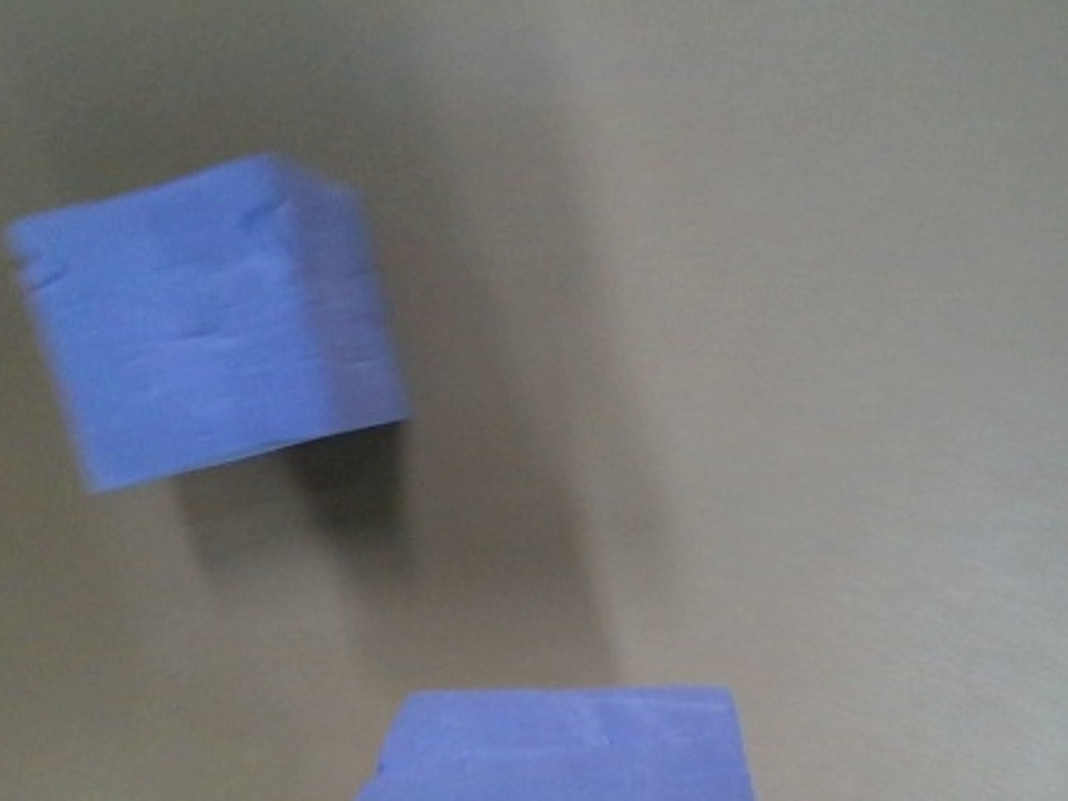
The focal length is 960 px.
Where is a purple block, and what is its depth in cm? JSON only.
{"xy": [206, 303], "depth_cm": 20.8}
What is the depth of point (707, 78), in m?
0.244
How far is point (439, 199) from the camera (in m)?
0.256
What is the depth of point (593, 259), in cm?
25.4
